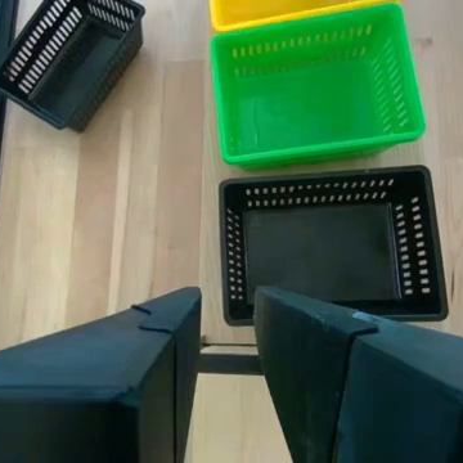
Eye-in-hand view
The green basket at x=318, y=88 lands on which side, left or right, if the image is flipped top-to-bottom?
Right
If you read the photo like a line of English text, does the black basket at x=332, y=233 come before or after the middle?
After
